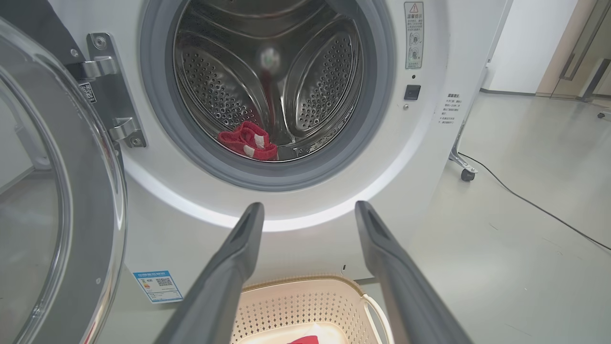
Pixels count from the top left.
Tell me the distance between the spot at pixel (514, 85) and the spot at pixel (138, 326). I need it in metres. 3.586
depth from camera for the spot at pixel (285, 167)
I need it in metres. 0.368
Guess how far the spot at pixel (138, 326) is from the lens. I need it in metres. 0.432
For this image, determine the depth of the spot at pixel (135, 312). I need it in metres. 0.452
Where along the depth axis is the spot at pixel (472, 37), counting from the camera? I need it in metres. 0.270
Find the distance between the spot at pixel (482, 184) and the camera. I need it in metres. 0.945
If you measured straight from the spot at pixel (193, 129) to the spot at pixel (482, 184) with a ruler, what would you get? I need it in metres. 1.090
Assess if the spot at pixel (193, 129) is at a larger distance from the camera than the spot at pixel (514, 85). No
